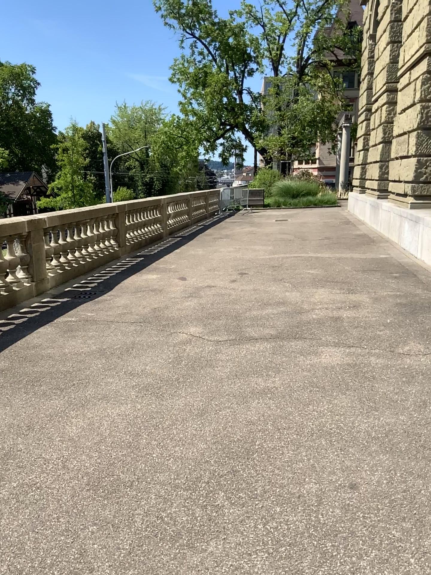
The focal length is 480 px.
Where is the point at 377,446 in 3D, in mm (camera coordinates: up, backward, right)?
(-919, -2648, 901)

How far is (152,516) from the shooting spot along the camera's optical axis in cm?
214

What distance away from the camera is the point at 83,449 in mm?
2701

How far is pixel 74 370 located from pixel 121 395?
0.70 m

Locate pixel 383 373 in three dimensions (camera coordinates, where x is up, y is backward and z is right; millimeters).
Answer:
(-697, -3635, 1288)

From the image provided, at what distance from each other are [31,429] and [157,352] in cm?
138

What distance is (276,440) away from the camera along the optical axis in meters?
2.72

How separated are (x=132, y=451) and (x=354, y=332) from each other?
2.60 m

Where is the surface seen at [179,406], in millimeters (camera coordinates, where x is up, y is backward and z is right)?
(-822, -3135, -230)

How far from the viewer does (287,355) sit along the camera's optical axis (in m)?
4.00

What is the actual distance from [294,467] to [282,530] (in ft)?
1.53

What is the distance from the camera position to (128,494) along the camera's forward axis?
2295mm

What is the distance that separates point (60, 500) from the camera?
226cm

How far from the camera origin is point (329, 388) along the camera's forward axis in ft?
11.0

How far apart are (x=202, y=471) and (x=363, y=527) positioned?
0.81 meters

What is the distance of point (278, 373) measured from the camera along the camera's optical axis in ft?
11.9

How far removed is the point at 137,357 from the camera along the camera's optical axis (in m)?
4.07
